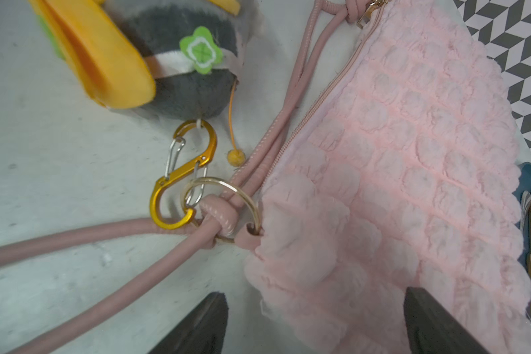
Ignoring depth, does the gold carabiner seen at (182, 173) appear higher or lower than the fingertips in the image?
higher

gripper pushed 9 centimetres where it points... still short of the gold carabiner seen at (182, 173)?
no

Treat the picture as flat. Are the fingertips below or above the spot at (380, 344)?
above

